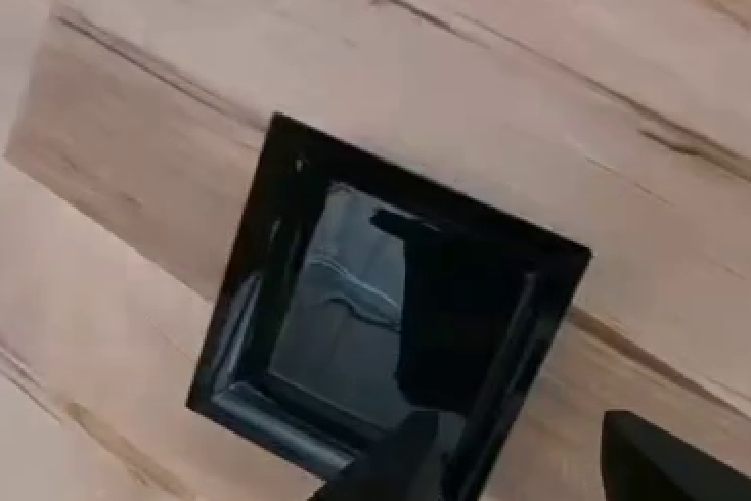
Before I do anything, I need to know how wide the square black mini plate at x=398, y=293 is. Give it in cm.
Around 6.8 cm
